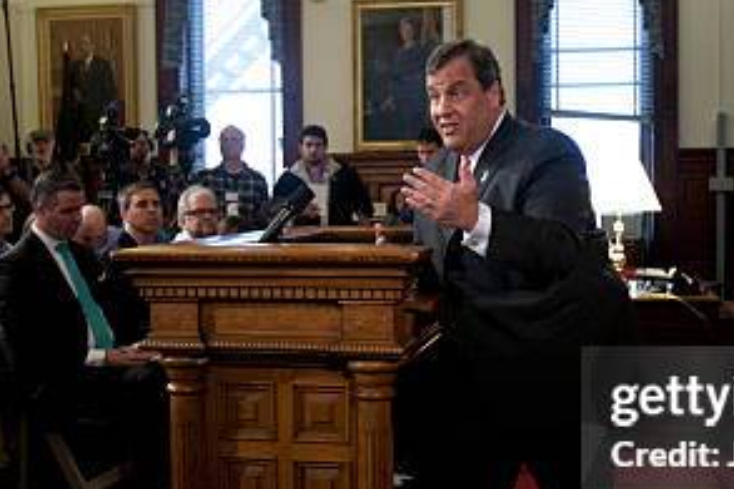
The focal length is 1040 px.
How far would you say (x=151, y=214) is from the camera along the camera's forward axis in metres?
4.63

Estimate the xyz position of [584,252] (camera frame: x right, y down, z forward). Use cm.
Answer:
(50, 2, 235)

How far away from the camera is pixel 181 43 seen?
376 inches

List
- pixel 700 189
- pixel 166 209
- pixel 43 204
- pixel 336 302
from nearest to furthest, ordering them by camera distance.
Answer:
pixel 336 302 < pixel 43 204 < pixel 166 209 < pixel 700 189

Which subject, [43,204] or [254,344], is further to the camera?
[43,204]

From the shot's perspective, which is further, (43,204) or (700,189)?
(700,189)

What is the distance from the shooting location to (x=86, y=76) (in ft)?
32.1

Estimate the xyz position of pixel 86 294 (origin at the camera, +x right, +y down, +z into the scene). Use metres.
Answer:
(-1.08, 0.19, 4.11)

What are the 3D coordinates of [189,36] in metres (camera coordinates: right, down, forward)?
(-1.60, -1.89, 9.58)

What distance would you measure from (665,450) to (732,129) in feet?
14.7

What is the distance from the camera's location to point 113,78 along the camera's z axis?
9.77m

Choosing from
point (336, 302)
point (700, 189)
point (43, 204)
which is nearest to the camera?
point (336, 302)

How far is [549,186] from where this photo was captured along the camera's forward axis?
2332 mm

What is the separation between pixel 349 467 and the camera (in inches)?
81.4

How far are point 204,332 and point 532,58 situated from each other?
7114 millimetres

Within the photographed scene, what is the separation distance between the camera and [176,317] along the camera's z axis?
2.11 m

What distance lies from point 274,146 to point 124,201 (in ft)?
15.8

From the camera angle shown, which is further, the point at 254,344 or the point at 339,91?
the point at 339,91

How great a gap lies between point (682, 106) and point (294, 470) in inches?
284

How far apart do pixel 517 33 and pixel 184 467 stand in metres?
7.27

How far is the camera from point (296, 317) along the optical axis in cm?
205

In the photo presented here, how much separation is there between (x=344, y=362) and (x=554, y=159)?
0.71 meters

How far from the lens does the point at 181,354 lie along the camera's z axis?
2.12m
